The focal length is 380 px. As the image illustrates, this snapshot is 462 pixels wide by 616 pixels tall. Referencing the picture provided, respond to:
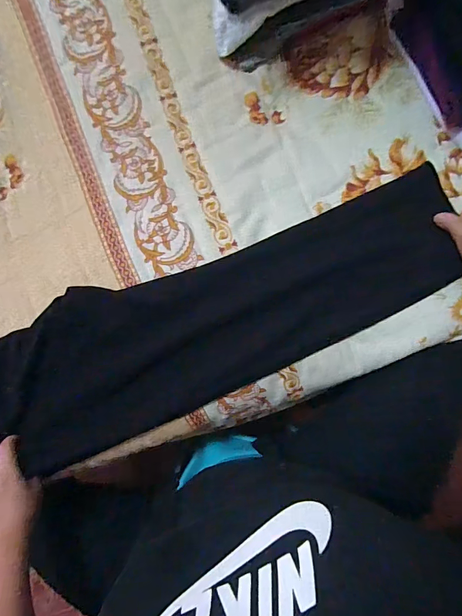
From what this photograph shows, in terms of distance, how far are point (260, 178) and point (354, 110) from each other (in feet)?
0.501

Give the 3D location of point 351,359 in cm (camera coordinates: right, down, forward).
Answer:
(16.2, 7.5, 52.9)

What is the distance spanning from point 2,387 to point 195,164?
401 millimetres

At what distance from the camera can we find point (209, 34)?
1.873 ft

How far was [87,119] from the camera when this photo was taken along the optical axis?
1.833 feet

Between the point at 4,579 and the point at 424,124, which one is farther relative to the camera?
the point at 424,124

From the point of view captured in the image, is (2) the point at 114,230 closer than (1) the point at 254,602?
No

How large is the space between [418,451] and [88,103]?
65.9cm

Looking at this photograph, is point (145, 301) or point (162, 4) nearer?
point (145, 301)

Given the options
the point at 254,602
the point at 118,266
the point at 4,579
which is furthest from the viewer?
the point at 118,266

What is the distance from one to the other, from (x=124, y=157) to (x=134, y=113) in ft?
0.204

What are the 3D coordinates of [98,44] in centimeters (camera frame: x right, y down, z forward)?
(-18.8, -35.8, 56.7)

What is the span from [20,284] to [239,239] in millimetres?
316

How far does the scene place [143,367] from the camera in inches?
20.33

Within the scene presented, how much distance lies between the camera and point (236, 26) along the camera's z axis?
1.766 ft

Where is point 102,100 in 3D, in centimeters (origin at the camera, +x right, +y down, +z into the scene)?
(-18.3, -28.3, 55.8)

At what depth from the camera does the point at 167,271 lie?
20.57 inches

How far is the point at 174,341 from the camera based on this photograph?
534mm

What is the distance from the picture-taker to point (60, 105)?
562 mm

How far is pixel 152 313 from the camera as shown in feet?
1.709

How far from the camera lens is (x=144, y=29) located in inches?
22.47

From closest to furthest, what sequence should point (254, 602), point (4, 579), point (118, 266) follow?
point (254, 602) < point (4, 579) < point (118, 266)

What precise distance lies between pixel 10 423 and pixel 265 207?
44.9cm
